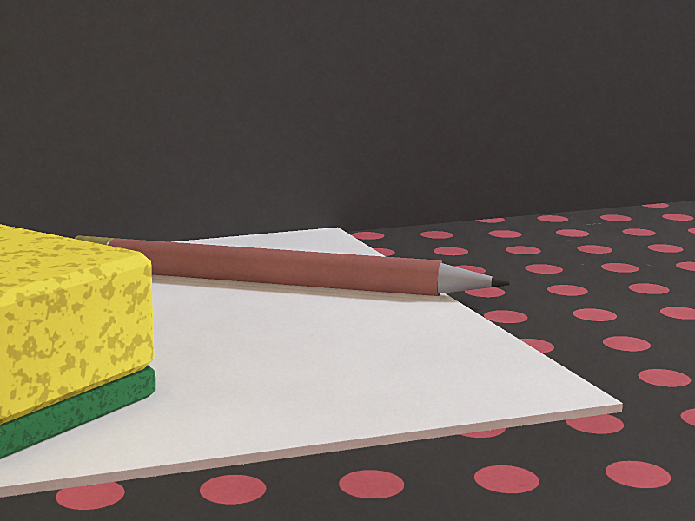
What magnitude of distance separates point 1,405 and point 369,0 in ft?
0.73

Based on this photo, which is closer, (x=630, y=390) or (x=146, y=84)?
(x=630, y=390)

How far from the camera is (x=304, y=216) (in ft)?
1.26

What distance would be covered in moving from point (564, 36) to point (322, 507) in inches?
10.64

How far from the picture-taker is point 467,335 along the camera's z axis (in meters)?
0.28

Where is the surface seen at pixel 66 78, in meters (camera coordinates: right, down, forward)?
(-0.086, -0.055, 0.341)

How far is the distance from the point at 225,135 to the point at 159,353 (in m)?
0.12

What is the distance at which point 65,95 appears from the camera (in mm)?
342

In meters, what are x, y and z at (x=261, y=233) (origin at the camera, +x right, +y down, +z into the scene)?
(-0.029, -0.009, 0.380)

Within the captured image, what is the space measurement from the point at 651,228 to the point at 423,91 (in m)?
0.10

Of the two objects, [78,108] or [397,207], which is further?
[397,207]

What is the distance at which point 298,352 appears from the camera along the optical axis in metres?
0.26

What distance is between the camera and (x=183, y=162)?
36.2cm

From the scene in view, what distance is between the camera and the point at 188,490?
19.4cm

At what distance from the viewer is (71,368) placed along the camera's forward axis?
211 mm

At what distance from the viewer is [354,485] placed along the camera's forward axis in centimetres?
19.7

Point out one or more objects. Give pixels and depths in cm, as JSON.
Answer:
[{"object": "pen", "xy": [304, 267], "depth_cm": 31.1}]

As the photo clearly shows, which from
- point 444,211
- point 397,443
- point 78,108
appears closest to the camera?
point 397,443
